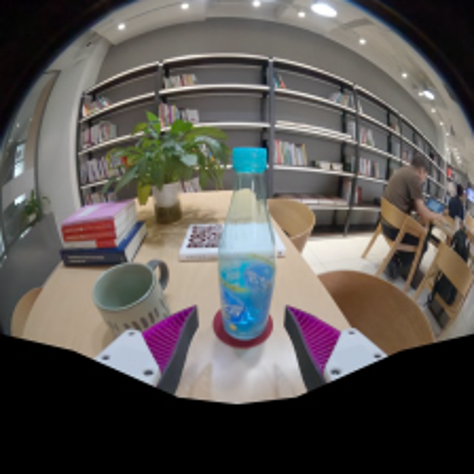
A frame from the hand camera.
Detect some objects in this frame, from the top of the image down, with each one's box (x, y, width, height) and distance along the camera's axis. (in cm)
1. clear plastic bottle: [218, 148, 57, 193]; 16.5 cm
2. wooden chair: [267, 199, 48, 53]; 84.9 cm
3. dark blue book: [61, 220, 85, 47]; 37.0 cm
4. white patterned book: [180, 224, 106, 36]; 43.9 cm
5. green ceramic mug: [93, 260, 76, 76]; 24.2 cm
6. red round coaster: [214, 311, 59, 38]; 23.5 cm

